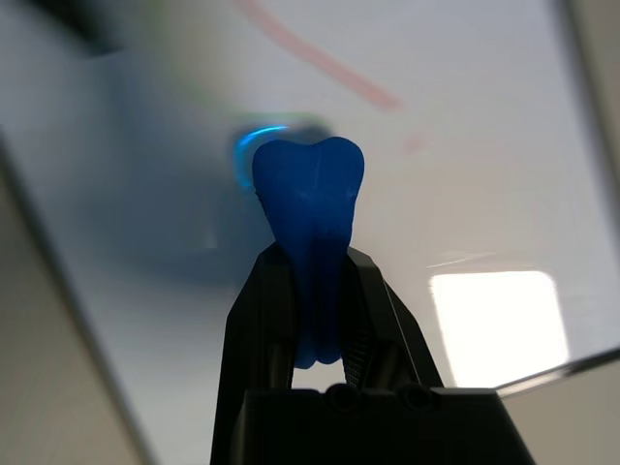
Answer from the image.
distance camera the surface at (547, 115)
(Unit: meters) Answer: 0.161m, roughly.
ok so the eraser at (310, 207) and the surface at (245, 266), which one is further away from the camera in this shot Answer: The surface at (245, 266), it's more distant.
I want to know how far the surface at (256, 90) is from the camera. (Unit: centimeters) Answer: I'd estimate 14.9cm.
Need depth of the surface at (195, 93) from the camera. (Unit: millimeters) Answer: Its depth is about 147mm.
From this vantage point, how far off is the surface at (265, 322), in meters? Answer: Maybe 0.091m.
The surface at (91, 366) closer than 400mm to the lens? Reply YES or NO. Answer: YES.
